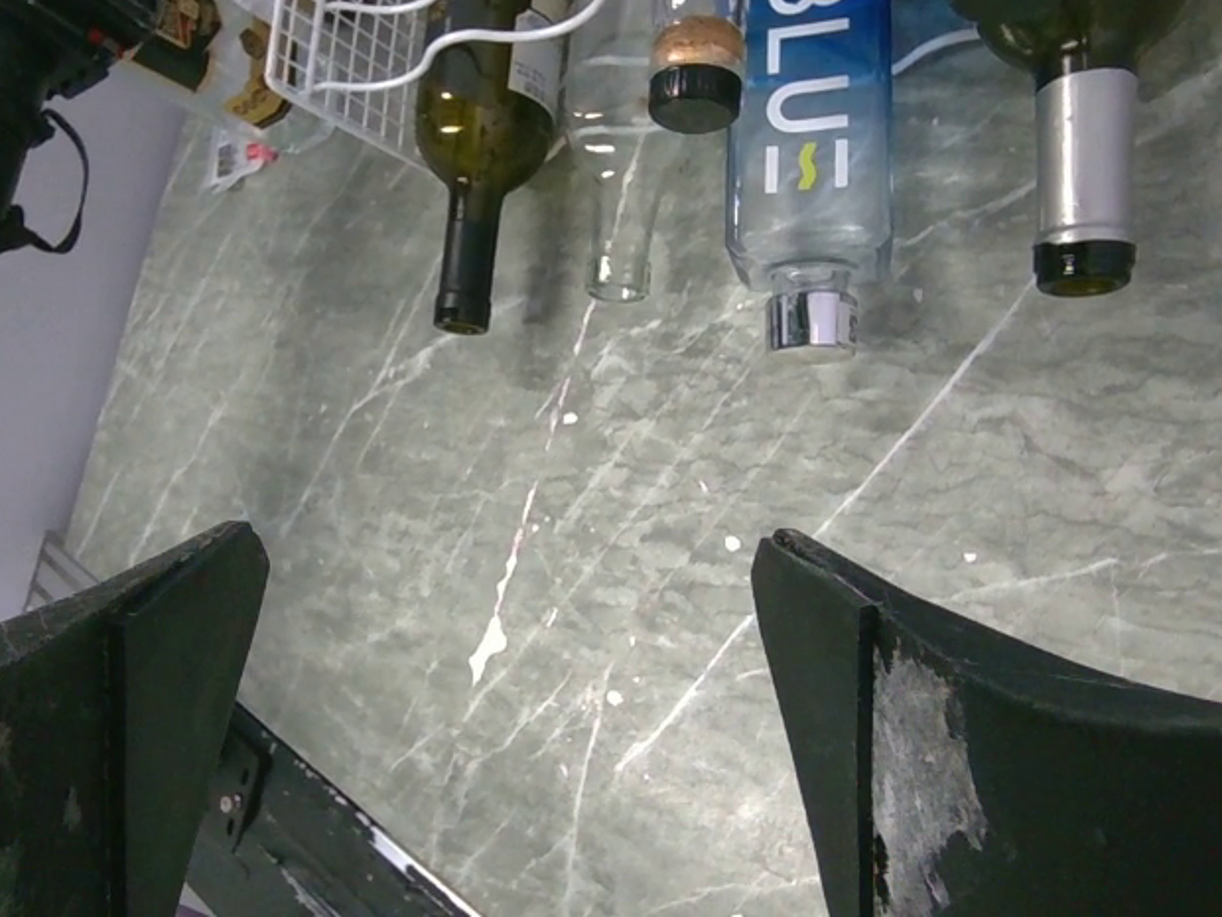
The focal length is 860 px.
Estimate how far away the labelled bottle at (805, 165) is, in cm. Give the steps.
Real span ≈ 5.8 cm
Opposite edges: (728, 165), (889, 165)
Span in pixels = 889 − 728 = 161 px
Depth = focal length × real span ÷ span in pixels = 860 × 5.8 ÷ 161 = 31.0 cm
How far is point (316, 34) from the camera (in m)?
0.422
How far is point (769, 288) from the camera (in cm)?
34.3
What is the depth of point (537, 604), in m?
0.444
